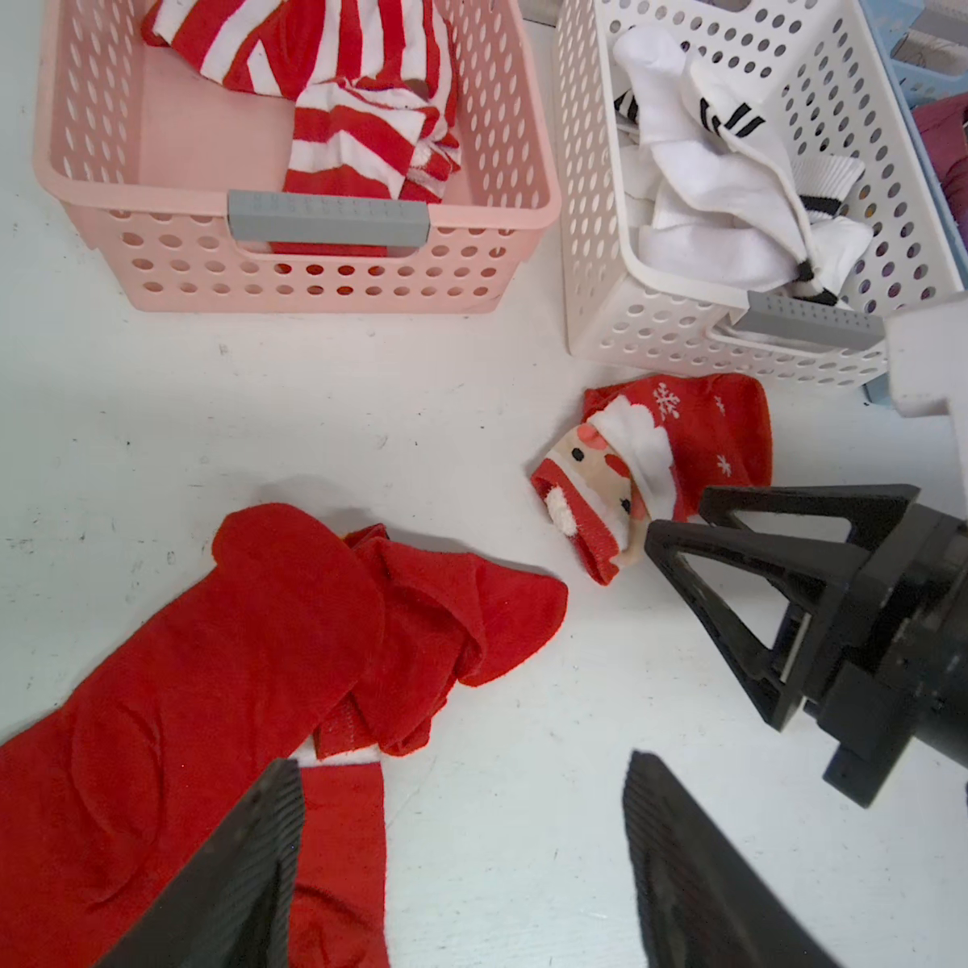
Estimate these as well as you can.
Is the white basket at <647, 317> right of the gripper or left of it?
Right.
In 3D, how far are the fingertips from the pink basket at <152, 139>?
0.359 metres.
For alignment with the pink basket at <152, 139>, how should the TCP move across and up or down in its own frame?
Left 0.178 metres, then up 0.109 metres.
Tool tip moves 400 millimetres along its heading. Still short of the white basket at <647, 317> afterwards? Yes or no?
No.
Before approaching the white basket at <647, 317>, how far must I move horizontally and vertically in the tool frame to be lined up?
Right 0.093 metres, then up 0.030 metres.
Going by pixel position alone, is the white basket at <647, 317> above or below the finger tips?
Above.
